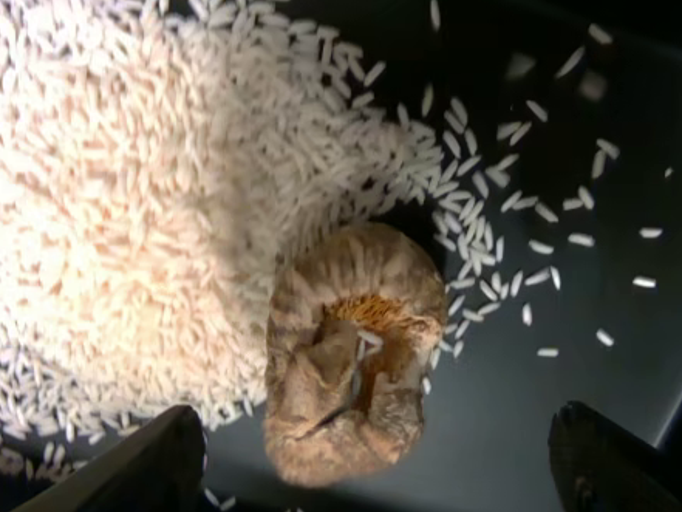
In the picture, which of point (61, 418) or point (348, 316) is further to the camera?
point (61, 418)

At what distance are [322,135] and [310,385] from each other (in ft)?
0.198

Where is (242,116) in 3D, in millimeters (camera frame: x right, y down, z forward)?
(-24, -34, 123)

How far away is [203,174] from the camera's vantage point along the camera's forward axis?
0.417ft

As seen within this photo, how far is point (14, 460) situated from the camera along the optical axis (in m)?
0.157

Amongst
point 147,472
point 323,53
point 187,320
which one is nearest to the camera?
point 147,472

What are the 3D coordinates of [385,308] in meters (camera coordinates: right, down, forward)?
(0.011, 0.012, 0.117)

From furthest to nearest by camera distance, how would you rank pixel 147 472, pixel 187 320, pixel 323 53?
pixel 187 320, pixel 323 53, pixel 147 472

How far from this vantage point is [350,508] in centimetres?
15.8

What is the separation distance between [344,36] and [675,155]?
88 mm

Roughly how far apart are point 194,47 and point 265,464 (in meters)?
0.117

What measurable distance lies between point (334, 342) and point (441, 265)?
0.116 ft

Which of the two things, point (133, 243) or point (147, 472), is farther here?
point (133, 243)

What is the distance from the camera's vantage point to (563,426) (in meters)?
0.088

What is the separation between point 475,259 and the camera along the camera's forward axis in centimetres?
13.1

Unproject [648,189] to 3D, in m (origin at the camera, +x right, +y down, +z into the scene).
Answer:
(0.079, -0.017, 0.123)

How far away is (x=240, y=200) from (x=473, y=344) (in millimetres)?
74

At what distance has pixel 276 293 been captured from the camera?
128 millimetres

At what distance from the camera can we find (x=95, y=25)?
119 mm

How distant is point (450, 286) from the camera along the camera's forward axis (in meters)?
0.133

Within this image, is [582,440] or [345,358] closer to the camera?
[582,440]

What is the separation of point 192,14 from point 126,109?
2.8 cm

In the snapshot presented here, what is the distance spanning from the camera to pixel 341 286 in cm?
11.5
